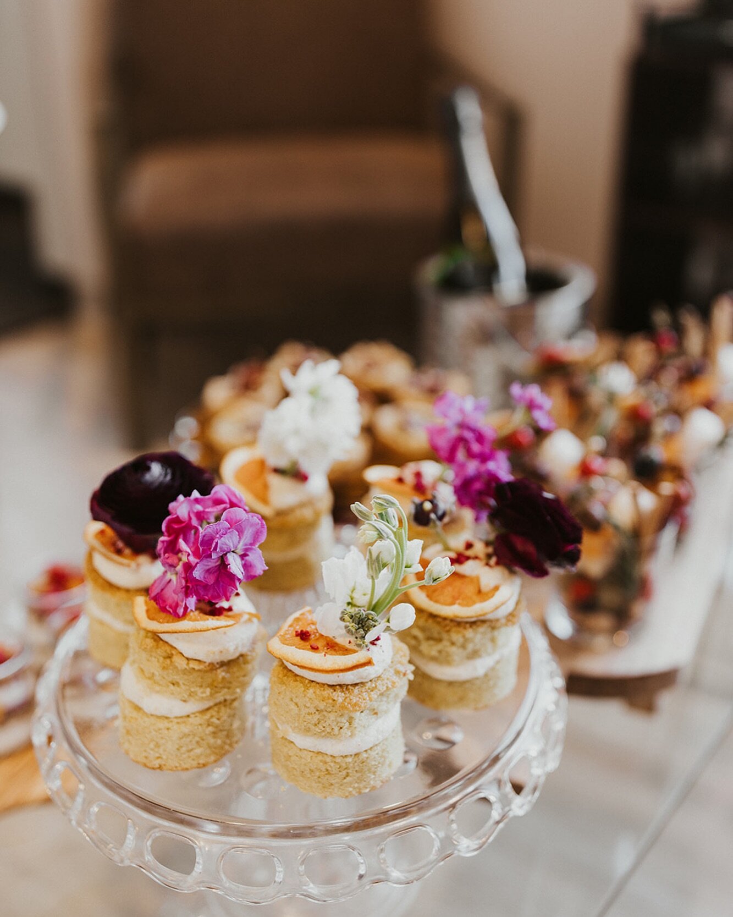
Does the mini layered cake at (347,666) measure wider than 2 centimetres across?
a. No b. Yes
b.
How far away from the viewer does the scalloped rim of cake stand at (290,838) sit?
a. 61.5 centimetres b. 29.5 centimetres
a.
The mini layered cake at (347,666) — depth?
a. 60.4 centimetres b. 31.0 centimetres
a.
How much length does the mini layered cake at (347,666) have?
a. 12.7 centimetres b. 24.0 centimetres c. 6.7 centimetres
a.
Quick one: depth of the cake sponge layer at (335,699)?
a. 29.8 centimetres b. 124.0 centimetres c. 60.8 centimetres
c.
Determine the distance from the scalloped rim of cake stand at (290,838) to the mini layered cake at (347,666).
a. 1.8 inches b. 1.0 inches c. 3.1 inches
c.
